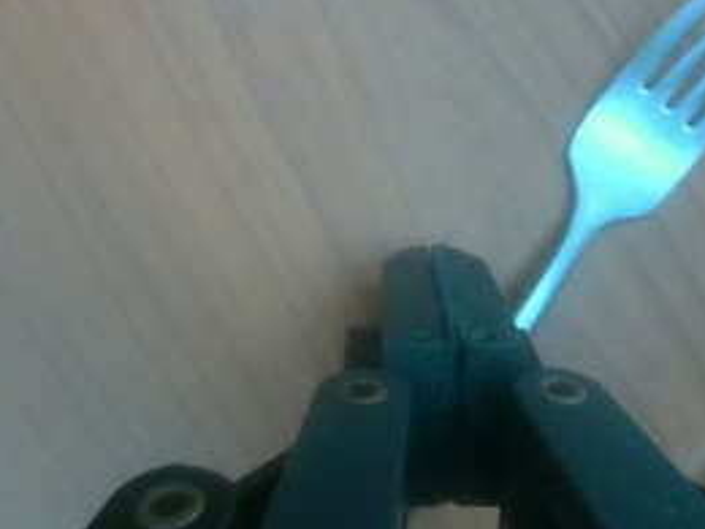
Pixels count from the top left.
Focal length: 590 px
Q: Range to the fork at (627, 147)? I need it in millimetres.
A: 119 millimetres.
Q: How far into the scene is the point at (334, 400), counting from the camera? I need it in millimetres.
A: 69 millimetres.
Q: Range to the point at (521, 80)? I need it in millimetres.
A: 116 millimetres.
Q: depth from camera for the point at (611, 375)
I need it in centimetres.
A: 11.9 centimetres.
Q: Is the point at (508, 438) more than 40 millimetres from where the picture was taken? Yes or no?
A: Yes.
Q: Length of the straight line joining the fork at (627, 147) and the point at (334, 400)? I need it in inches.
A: 3.4 inches.
